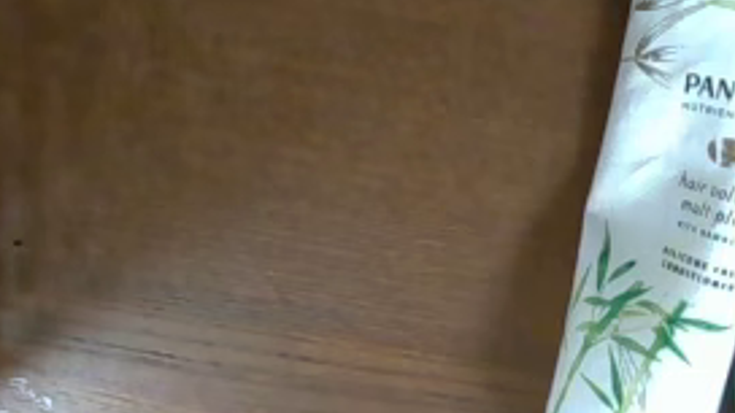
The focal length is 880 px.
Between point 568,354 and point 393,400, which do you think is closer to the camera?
point 568,354

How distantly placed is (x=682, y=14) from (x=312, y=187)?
13.0 cm

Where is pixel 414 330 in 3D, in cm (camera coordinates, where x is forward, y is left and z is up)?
(30.1, -1.7, -4.2)

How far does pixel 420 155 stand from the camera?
28.4 cm

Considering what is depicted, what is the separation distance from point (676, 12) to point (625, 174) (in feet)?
0.158

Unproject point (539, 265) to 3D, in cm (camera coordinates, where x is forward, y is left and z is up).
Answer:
(28.5, -5.7, -1.9)

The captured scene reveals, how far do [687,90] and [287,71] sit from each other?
0.411 ft

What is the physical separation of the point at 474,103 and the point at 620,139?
0.048m

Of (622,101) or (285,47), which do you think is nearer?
(622,101)

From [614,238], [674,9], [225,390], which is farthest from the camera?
[225,390]

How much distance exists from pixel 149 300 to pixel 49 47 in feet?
0.306

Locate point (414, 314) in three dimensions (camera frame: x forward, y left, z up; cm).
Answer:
(30.0, -1.7, -3.7)

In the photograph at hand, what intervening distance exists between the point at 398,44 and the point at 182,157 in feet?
0.275

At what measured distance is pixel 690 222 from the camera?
23.4 centimetres

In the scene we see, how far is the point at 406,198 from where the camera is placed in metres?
0.289

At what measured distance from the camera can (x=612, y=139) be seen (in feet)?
0.832

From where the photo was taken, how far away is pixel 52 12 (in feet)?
0.975

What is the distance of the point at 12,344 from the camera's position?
1.110 feet

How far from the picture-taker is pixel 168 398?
33.0cm

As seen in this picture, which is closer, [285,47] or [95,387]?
[285,47]

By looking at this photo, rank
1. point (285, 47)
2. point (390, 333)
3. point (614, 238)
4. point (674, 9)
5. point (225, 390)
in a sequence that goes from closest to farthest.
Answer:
point (674, 9) < point (614, 238) < point (285, 47) < point (390, 333) < point (225, 390)

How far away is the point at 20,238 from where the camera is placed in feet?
1.065

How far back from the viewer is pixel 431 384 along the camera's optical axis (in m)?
0.306
